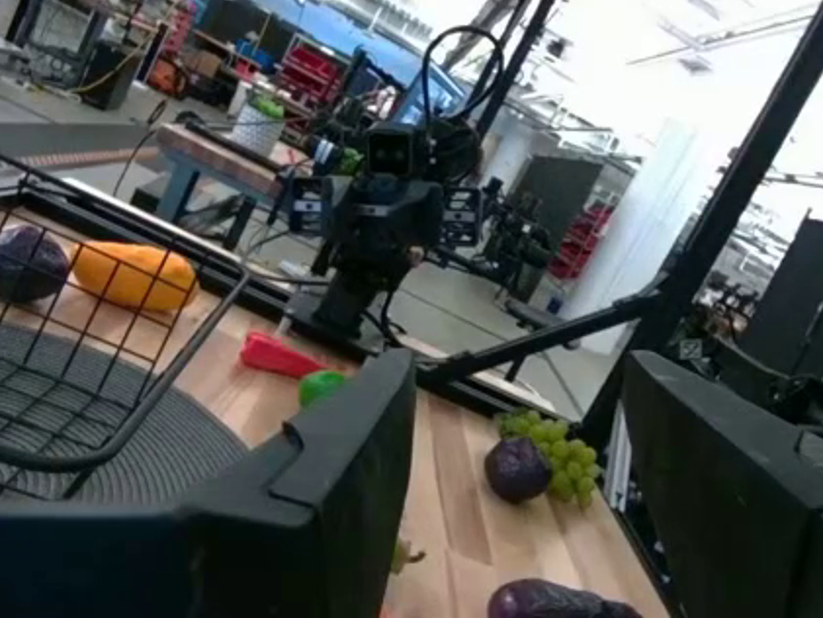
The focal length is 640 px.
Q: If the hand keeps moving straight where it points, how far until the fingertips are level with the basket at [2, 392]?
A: About 24.0 cm along the axis.
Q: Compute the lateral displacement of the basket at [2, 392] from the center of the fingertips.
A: Best guess: 30.1 cm left.
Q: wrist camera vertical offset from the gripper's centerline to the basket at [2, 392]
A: Looks like 14.6 cm down.
